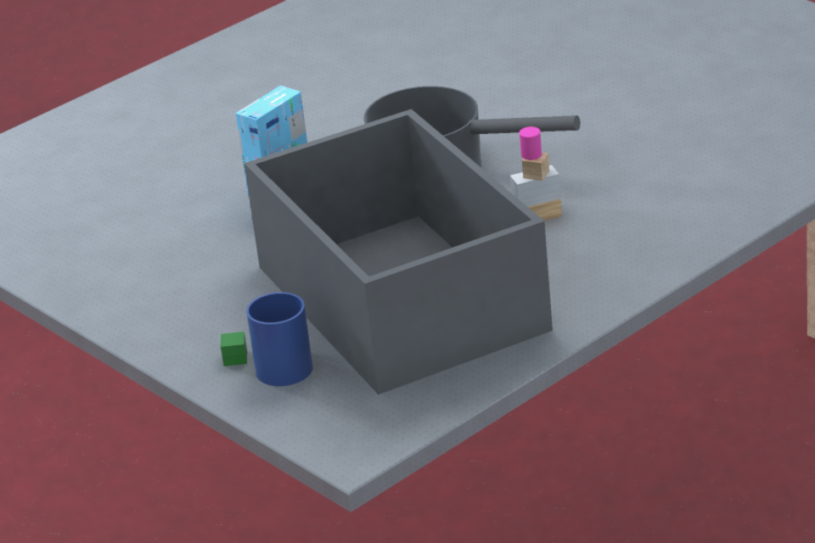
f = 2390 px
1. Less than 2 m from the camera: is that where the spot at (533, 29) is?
No.
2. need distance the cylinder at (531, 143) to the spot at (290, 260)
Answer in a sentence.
The distance is about 0.39 m.
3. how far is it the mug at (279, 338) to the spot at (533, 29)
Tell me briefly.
Around 1.06 m, point to point.
